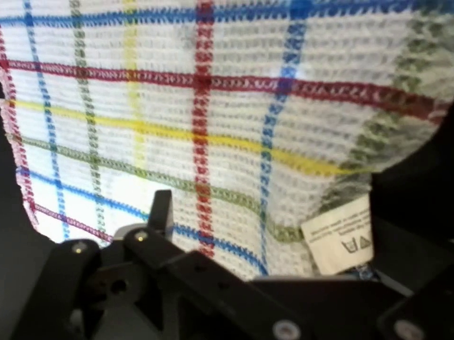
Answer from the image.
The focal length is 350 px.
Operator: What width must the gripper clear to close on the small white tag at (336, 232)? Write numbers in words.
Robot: One inch.
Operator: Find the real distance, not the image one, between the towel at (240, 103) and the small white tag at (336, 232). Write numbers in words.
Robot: Three inches.
